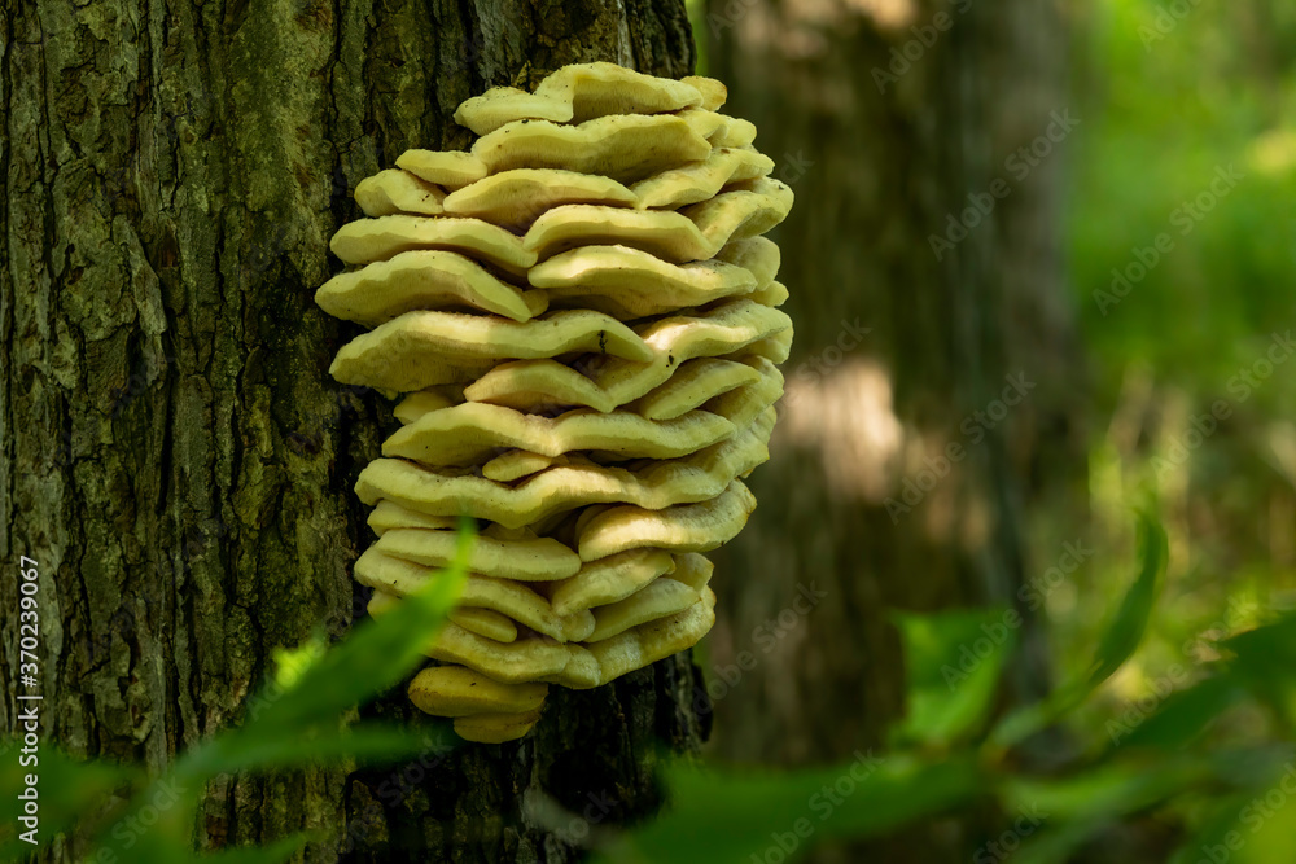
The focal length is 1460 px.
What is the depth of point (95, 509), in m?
0.896
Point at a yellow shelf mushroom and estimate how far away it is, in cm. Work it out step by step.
Pixel: (565, 380)
Edges: (503, 742), (612, 64)
Span in the image = sqrt((612 - 503)^2 + (742 - 64)^2) = 687 px
Real span ≈ 40.6 cm
Depth = focal length * real span / span in the image = 1460 * 40.6 / 687 = 86.3 cm
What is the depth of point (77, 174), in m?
0.890
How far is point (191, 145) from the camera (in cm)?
88.5
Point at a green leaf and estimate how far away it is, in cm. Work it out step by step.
Pixel: (1107, 648)
Edges: (1008, 746), (1167, 544)
Span in the image = sqrt((1167 - 1008)^2 + (746 - 544)^2) = 257 px
Real span ≈ 11.1 cm
Depth = focal length * real span / span in the image = 1460 * 11.1 / 257 = 63.1 cm
